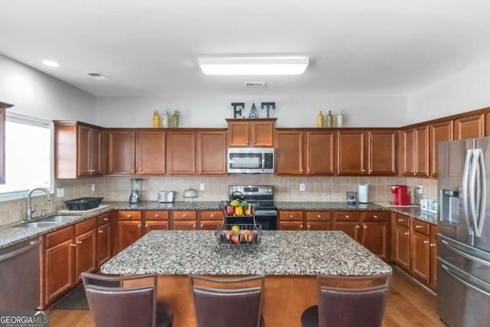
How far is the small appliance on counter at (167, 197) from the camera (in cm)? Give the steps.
Endpoints: (157, 196), (174, 196)
Real size ≈ 28.3 cm
Size in pixels = 174 - 157 = 17 px
Focal length ≈ 260 px
Depth = focal length * real size / size in pixels = 260 * 28.3 / 17 = 432.8 cm
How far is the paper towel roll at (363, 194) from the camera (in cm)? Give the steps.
Endpoints: (363, 184), (362, 203)
Real size ≈ 31.5 cm
Size in pixels = sqrt((363 - 362)^2 + (203 - 184)^2) = 19 px
Depth = focal length * real size / size in pixels = 260 * 31.5 / 19 = 431.1 cm
